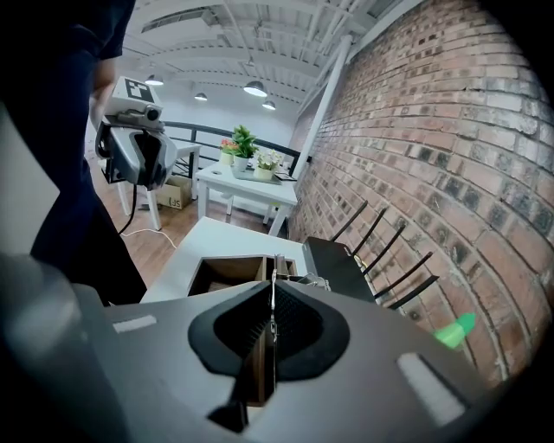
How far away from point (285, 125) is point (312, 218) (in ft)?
14.135

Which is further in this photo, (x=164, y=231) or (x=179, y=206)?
(x=179, y=206)

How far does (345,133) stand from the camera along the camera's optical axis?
2.637 feet

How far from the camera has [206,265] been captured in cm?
21.1

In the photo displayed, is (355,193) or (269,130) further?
(269,130)

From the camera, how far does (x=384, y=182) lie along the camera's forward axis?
42.1cm

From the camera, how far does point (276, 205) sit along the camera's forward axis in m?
0.744

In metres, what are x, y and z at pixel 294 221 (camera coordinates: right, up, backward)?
(0.217, -0.069, -1.470)

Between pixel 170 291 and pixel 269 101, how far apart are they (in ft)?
16.296

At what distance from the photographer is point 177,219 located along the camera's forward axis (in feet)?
4.026

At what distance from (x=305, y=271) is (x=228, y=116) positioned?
16.951ft

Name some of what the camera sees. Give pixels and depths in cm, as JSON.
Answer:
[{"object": "container", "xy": [227, 271], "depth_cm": 22.4}]

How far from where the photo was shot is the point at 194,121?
11.699ft

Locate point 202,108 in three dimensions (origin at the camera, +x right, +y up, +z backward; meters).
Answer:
(-2.484, 3.679, -3.379)

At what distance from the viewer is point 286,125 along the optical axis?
13.041 feet

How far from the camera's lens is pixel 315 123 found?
1.116 metres

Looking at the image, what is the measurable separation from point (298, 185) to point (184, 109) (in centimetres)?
509.0

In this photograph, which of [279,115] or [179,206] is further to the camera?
[279,115]
